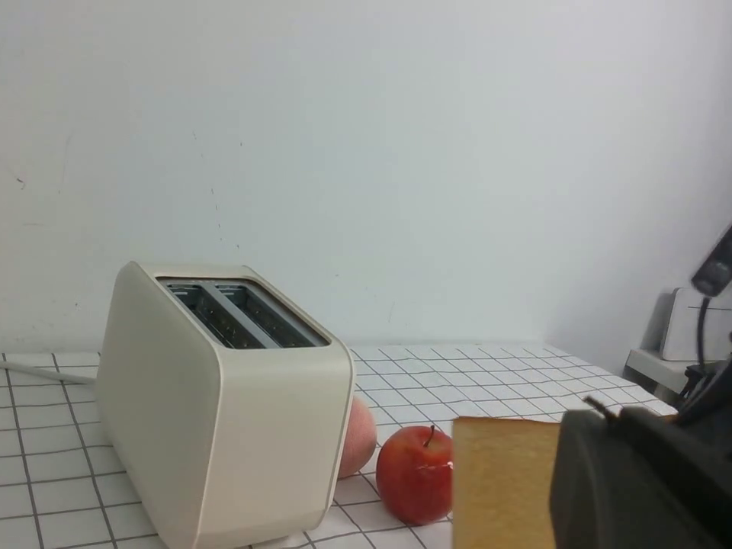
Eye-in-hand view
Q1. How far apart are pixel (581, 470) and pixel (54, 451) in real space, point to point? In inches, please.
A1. That's roughly 21.8 inches.

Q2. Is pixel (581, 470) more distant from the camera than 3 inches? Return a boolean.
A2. True

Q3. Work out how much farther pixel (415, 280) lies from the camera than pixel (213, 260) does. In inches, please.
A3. About 6.9 inches.

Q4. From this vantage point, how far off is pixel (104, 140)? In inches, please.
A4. Somewhere near 28.7 inches.

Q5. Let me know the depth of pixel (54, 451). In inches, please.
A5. 22.1 inches or so.

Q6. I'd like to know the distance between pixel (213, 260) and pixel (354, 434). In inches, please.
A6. I'd say 13.0 inches.

